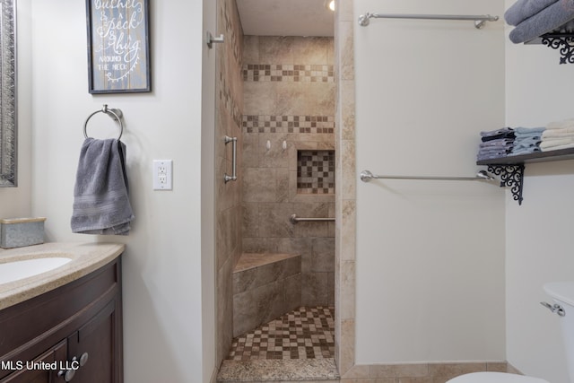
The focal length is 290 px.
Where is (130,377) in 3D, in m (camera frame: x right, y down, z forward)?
(-0.69, 0.82, 1.28)

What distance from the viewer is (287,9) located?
2.43 m

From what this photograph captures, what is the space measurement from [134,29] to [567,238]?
2113 mm

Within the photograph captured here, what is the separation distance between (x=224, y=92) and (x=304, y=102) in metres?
1.21

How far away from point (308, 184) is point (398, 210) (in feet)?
4.78

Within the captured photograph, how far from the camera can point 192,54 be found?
1284mm

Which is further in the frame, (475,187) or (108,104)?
(475,187)

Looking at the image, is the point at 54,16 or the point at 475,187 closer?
the point at 54,16

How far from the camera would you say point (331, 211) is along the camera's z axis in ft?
9.52

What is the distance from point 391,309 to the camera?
5.27 ft

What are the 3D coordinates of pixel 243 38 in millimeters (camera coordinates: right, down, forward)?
(-427, -1505, 2852)

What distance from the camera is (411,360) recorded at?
1.60m

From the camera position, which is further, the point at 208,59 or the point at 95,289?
the point at 208,59

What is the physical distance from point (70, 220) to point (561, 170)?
2203 mm

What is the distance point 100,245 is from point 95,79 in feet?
2.37

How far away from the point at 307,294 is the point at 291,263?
372 mm

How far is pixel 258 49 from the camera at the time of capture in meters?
2.86

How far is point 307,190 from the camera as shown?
9.75 feet

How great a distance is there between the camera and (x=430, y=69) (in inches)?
63.6

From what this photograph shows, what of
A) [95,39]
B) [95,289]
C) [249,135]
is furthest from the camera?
[249,135]

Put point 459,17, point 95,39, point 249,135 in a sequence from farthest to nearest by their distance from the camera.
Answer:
1. point 249,135
2. point 459,17
3. point 95,39

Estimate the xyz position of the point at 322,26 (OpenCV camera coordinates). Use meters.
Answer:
(0.33, -1.53, 2.70)

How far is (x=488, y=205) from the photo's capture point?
162 centimetres
